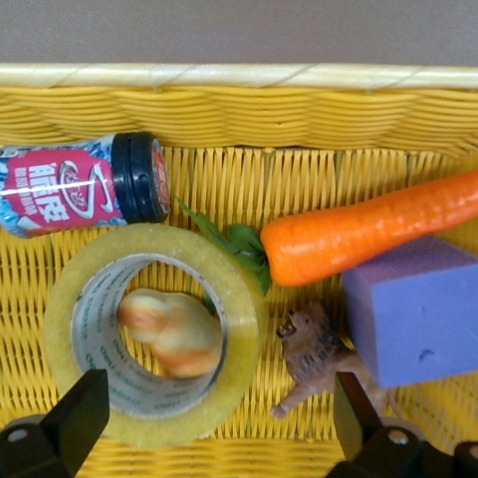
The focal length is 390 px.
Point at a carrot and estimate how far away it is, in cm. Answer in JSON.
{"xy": [377, 224], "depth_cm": 20.3}
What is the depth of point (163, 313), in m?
0.230
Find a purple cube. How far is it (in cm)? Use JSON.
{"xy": [417, 310], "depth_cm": 19.7}
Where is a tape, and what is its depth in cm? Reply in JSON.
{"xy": [169, 423], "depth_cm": 19.0}
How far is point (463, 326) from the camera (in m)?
0.199
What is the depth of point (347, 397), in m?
0.128
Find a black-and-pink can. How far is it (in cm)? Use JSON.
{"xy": [74, 183], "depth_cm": 18.2}
